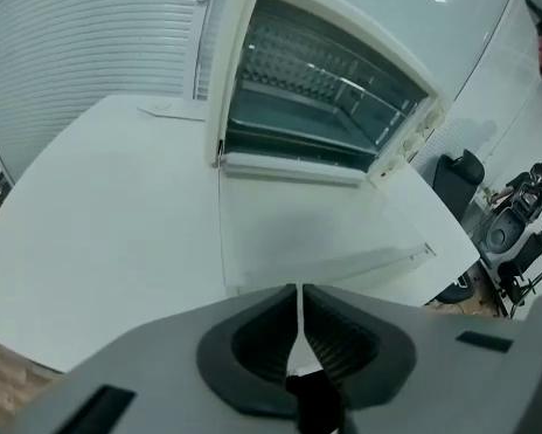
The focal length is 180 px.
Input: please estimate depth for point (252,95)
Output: 13 inches
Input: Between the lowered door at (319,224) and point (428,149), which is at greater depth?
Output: point (428,149)
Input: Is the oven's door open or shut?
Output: The oven's door is open, folded down toward the table.
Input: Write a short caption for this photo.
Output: Gripper facing a white toaster oven
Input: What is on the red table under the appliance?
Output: The table is white, not red.
